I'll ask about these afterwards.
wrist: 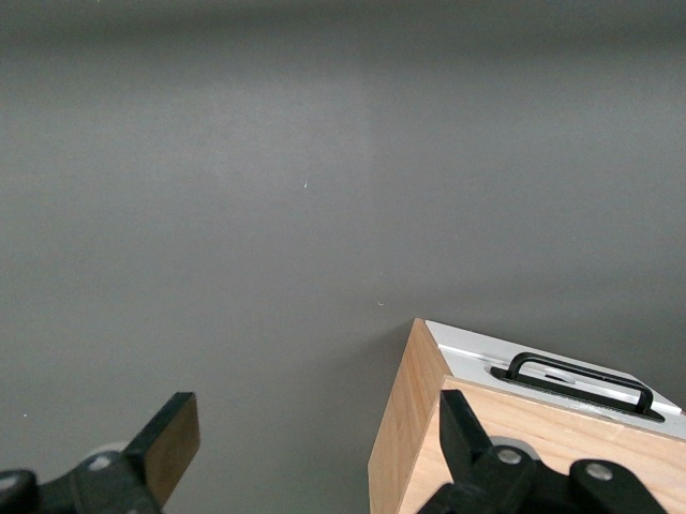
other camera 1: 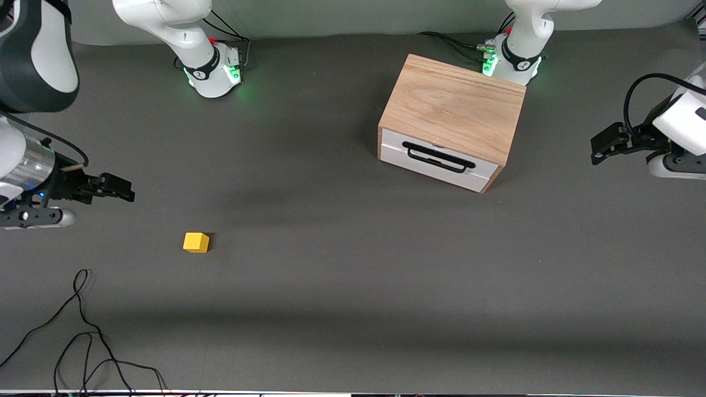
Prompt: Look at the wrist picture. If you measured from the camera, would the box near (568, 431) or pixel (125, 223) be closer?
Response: box near (568, 431)

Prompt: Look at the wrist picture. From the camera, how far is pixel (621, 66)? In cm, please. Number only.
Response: 56.1

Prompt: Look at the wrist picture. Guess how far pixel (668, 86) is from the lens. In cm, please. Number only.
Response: 56.4

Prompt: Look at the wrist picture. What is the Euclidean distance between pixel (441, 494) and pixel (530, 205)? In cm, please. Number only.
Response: 57.8

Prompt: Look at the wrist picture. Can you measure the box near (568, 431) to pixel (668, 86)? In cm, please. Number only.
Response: 48.6

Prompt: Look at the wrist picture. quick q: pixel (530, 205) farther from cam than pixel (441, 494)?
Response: Yes

